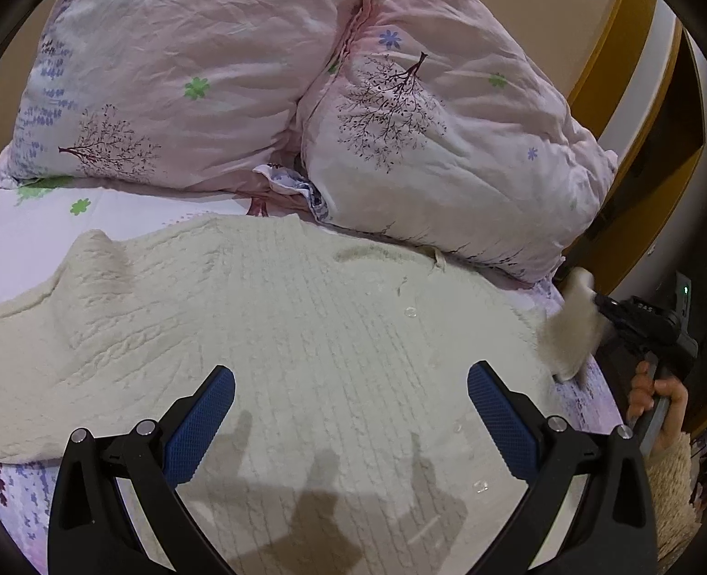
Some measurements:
Which sits further from the lens, the surface at x=244, y=456 or the surface at x=530, y=313? Answer in a sentence. Out of the surface at x=530, y=313 and the surface at x=244, y=456, the one further from the camera is the surface at x=530, y=313.
What's the range from the camera to the surface at x=299, y=356? Answer in a sentence. From where the picture was taken, the surface at x=299, y=356 is about 18.7cm away.
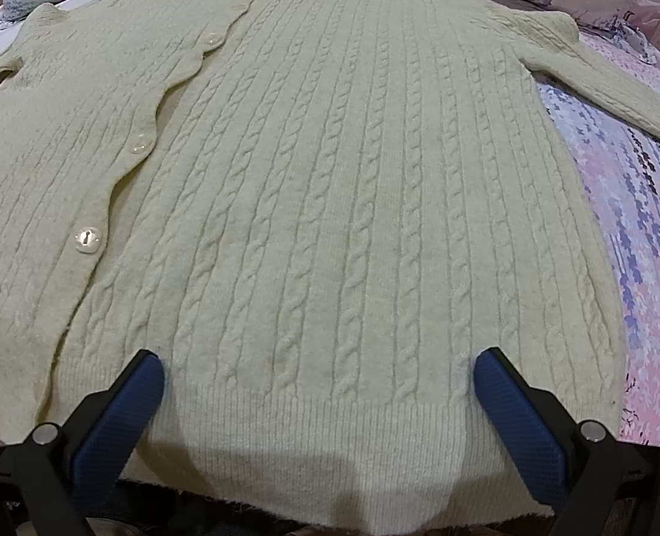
Which sits further from the lens, the surface at x=185, y=183 or the surface at x=423, y=469? Answer in a sentence. Out of the surface at x=423, y=469 and the surface at x=185, y=183, the one further from the camera is the surface at x=185, y=183.
What's the range from the camera to the surface at x=516, y=300? Answer in a sentence. From where the picture was taken, the surface at x=516, y=300 is about 11.8cm away.
